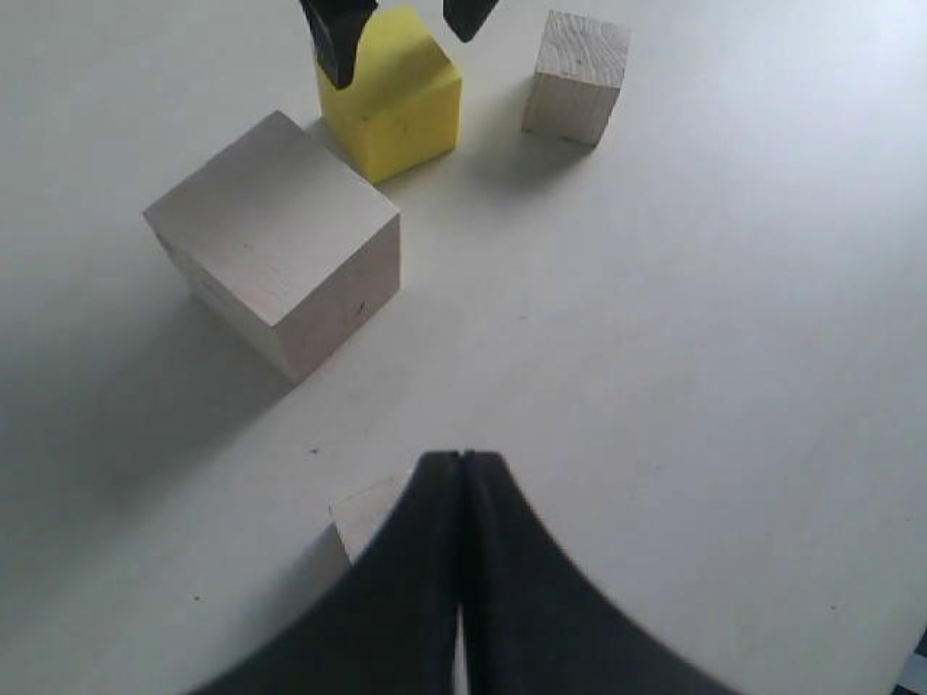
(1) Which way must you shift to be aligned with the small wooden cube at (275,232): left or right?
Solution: left
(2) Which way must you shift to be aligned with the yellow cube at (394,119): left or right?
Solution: left
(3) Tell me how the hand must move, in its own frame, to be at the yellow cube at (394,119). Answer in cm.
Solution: left 3.7; up 3.6; forward 28.9
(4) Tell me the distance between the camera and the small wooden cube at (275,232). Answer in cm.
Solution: 31.1
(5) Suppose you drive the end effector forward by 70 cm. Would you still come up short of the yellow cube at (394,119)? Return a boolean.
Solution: false
